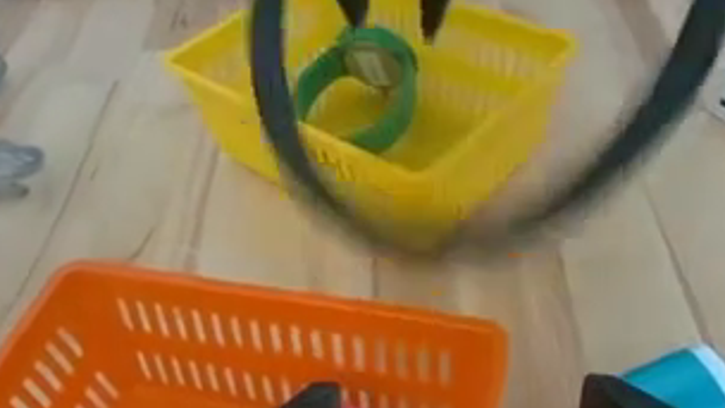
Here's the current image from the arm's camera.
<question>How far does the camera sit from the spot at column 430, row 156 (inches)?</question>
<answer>14.8 inches</answer>
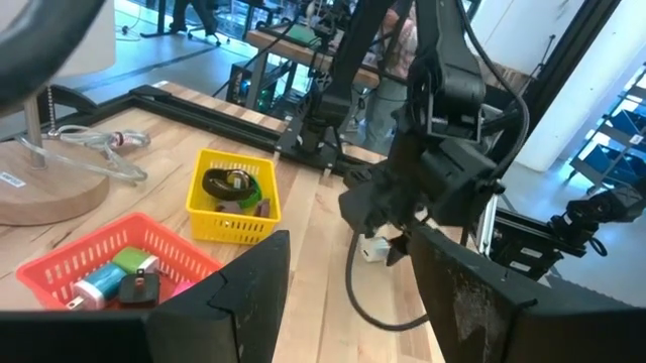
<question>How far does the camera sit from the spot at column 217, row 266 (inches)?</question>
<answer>12.7 inches</answer>
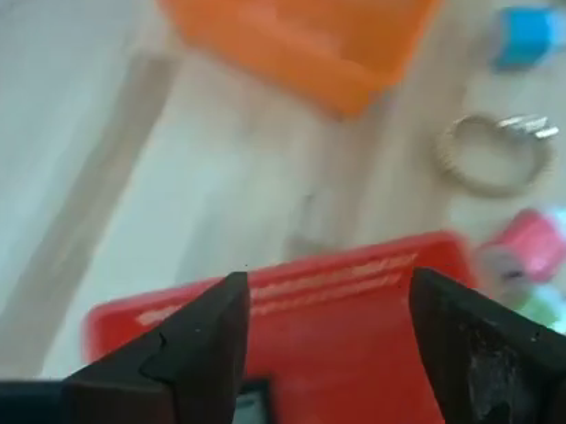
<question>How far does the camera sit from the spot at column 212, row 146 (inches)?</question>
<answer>10.1 inches</answer>
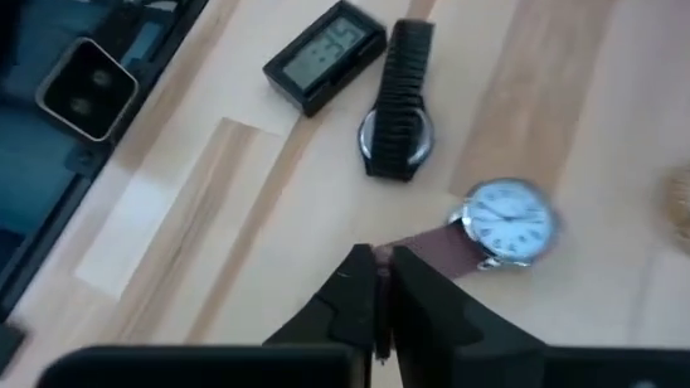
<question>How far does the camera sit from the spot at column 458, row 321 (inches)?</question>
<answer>2.6 inches</answer>
